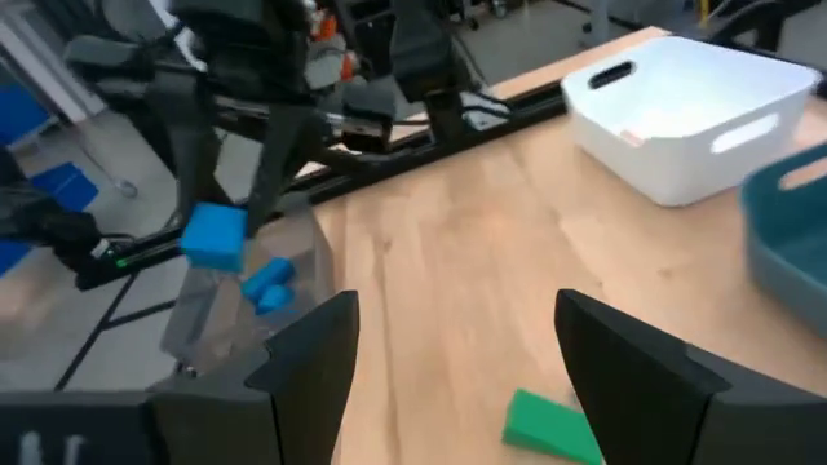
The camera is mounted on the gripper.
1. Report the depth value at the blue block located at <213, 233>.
From the lens, the blue block located at <213, 233> is about 23.0 centimetres away.
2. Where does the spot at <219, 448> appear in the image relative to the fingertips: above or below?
In the image, the spot at <219, 448> is below the fingertips.
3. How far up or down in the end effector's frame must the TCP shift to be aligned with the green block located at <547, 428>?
The TCP, moving up or down in the tool frame to center on the green block located at <547, 428>, needs to go 15.2 centimetres down.
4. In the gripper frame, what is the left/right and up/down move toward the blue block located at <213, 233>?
The sideways and vertical offset from the gripper's axis to the blue block located at <213, 233> is 12.2 centimetres to the left and 2.5 centimetres down.
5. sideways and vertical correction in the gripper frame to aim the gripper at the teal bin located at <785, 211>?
Aligning the claw with the teal bin located at <785, 211> in the gripper frame takes 25.0 centimetres to the right and 3.2 centimetres down.
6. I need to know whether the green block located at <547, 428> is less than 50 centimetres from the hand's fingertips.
yes
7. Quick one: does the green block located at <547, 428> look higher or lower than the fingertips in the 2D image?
In the 2D image, the green block located at <547, 428> appears lower than the fingertips.
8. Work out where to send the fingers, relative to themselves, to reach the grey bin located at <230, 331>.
I can touch the grey bin located at <230, 331> with my fingertips by moving 16.3 centimetres to the left, 14.0 centimetres down and 19.7 centimetres forward.
